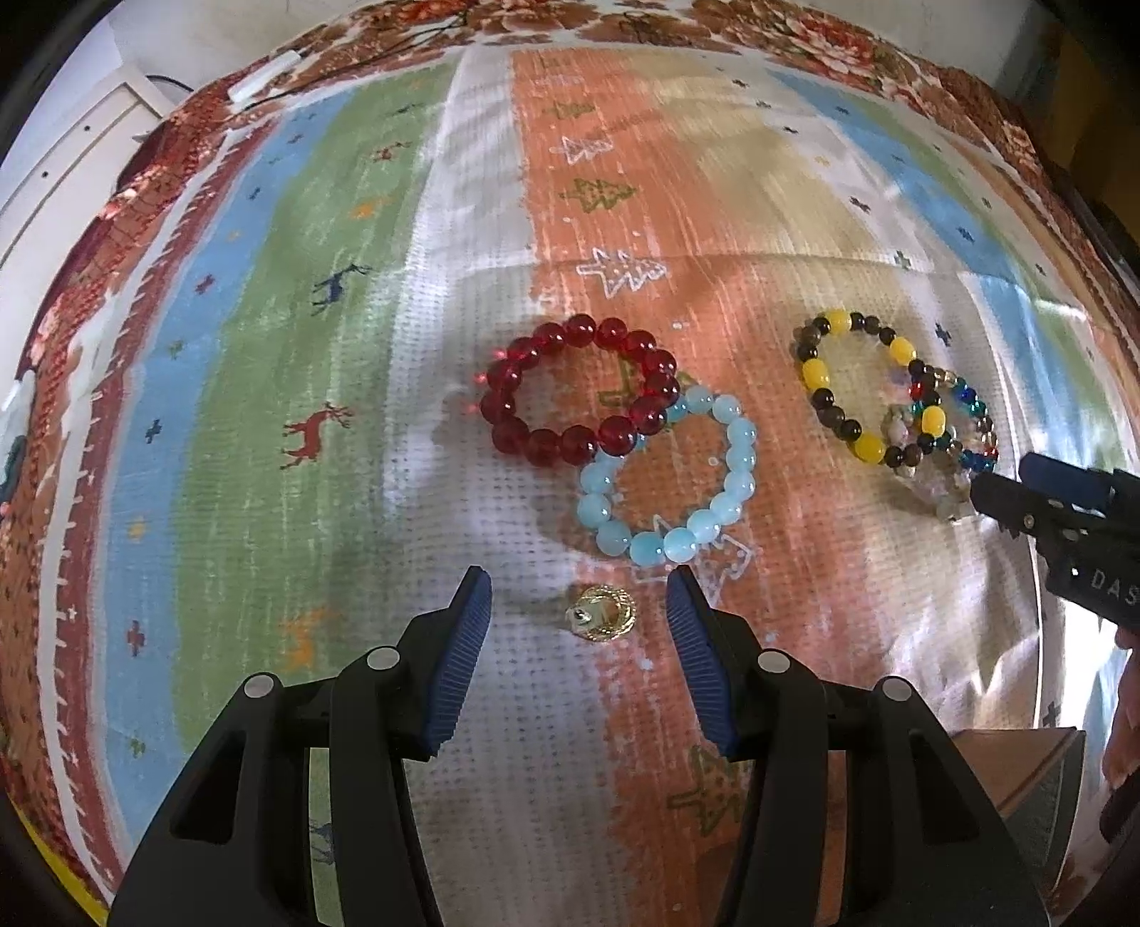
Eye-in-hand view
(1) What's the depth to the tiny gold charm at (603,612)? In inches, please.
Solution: It's 5.4 in away.
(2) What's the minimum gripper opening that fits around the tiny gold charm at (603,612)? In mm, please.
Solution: About 22 mm across.
